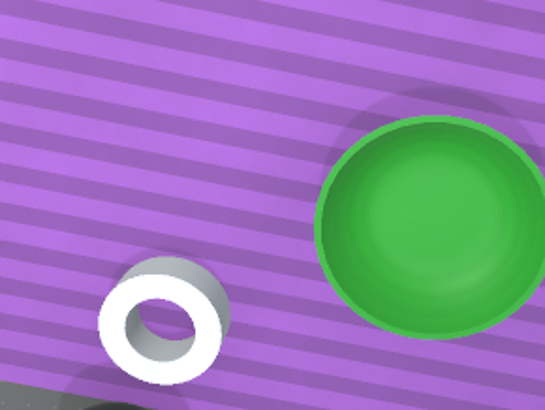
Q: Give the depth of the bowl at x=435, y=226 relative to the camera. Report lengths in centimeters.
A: 36.4cm
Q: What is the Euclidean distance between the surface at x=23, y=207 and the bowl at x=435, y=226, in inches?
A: 7.4in
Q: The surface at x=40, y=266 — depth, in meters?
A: 0.407m
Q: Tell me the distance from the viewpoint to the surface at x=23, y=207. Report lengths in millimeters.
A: 398mm
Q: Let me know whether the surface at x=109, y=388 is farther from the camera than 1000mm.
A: no
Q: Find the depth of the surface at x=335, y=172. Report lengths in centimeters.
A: 34.2cm
